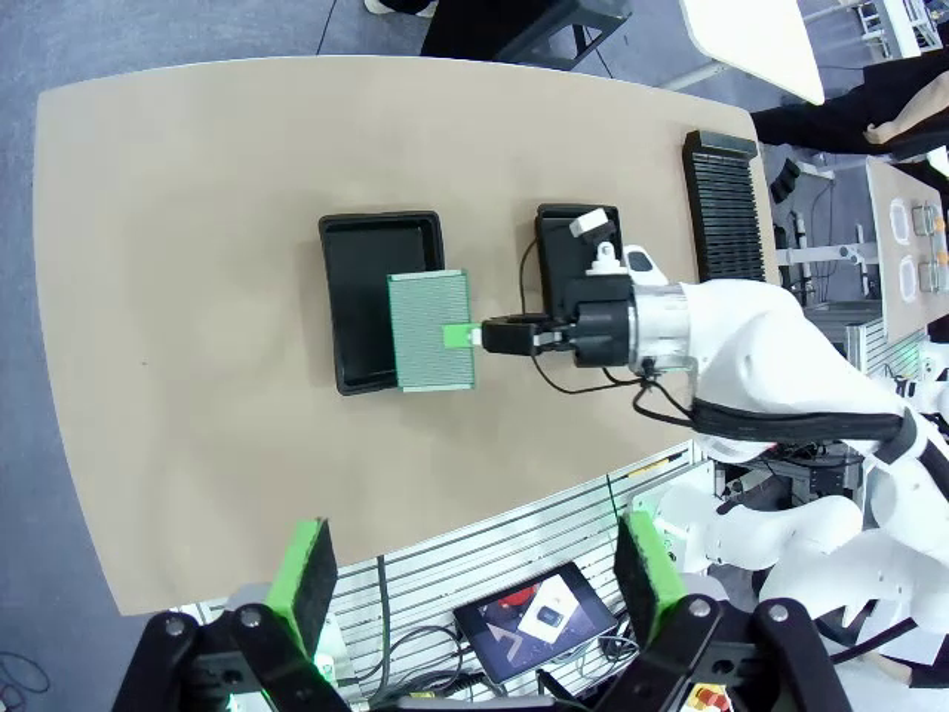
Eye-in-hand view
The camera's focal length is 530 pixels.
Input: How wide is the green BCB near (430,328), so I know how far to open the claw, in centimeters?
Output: roughly 8.2 centimeters
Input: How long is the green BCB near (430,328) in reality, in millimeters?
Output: roughly 118 millimeters
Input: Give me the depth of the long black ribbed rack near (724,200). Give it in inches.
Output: roughly 32.9 inches
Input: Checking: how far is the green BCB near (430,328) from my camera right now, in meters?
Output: roughly 0.526 meters
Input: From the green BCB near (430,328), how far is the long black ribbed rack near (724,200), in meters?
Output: roughly 0.622 meters
